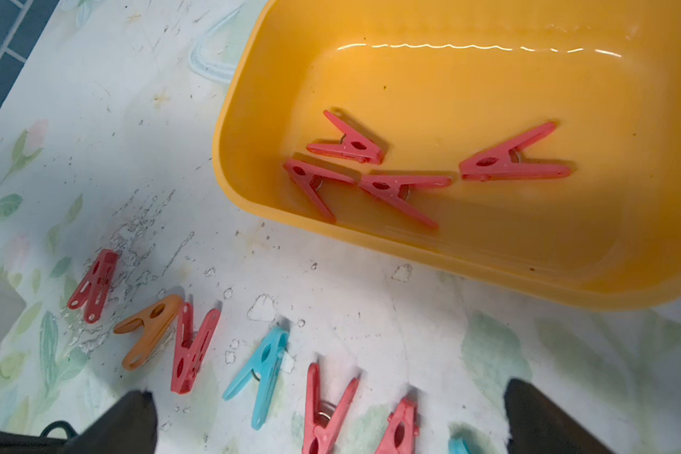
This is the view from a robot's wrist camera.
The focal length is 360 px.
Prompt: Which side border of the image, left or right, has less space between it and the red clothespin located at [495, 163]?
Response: right

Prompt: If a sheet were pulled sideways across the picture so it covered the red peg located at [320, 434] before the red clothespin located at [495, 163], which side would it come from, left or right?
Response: left

